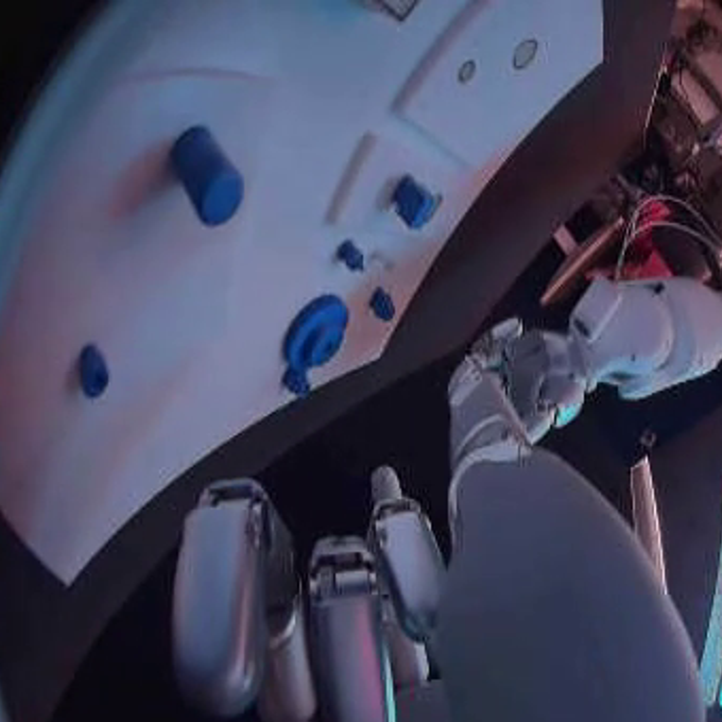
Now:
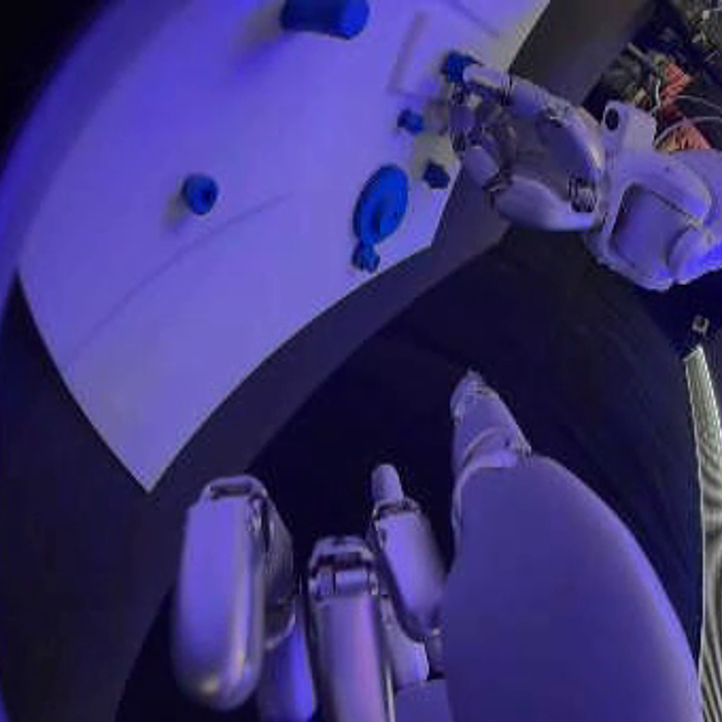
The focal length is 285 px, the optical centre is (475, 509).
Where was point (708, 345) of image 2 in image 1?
[653, 458]
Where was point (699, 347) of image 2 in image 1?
[645, 458]
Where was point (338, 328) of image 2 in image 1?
[270, 434]
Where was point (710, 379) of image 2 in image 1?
[653, 489]
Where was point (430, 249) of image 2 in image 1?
[377, 360]
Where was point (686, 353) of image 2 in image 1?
[632, 463]
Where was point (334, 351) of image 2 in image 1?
[265, 454]
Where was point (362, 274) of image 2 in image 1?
[293, 395]
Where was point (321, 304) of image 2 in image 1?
[248, 420]
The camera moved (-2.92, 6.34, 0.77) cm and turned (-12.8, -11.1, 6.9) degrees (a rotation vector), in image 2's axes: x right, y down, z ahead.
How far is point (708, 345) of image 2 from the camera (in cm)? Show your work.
Match in image 1: (653, 458)
Lens distortion: too large to triangulate
Depth by eye: about 191.6 cm
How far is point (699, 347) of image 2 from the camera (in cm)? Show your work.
Match in image 1: (645, 458)
Lens distortion: too large to triangulate
Depth by eye: about 197.5 cm
